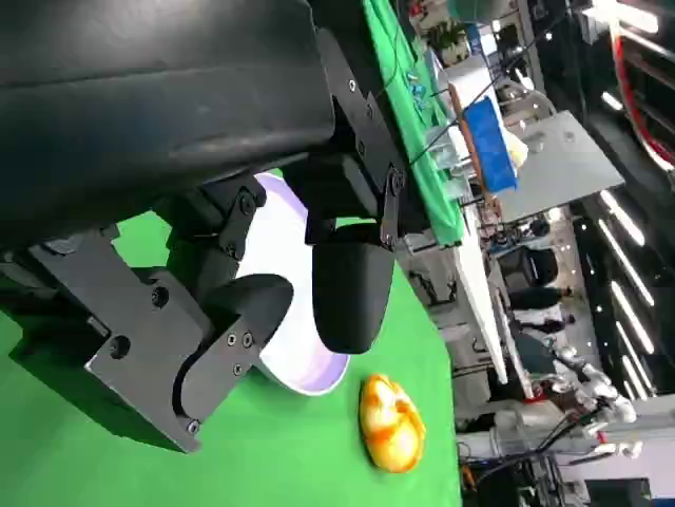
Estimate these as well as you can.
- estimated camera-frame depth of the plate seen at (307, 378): 0.35 m
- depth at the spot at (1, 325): 0.17 m
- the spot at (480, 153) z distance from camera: 1.04 m
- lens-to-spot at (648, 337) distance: 4.25 m
